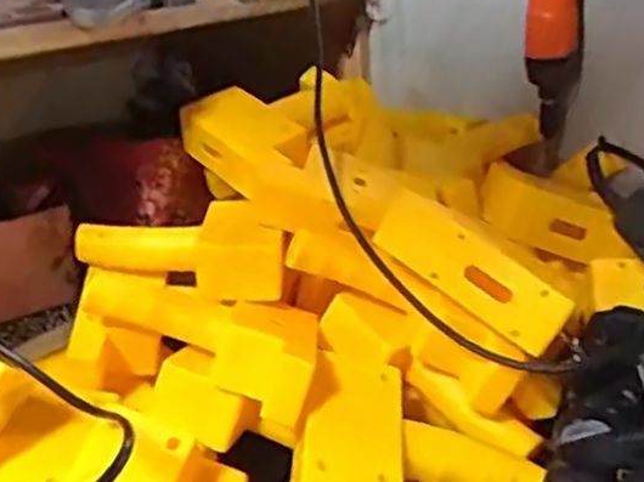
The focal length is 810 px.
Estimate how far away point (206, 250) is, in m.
0.580
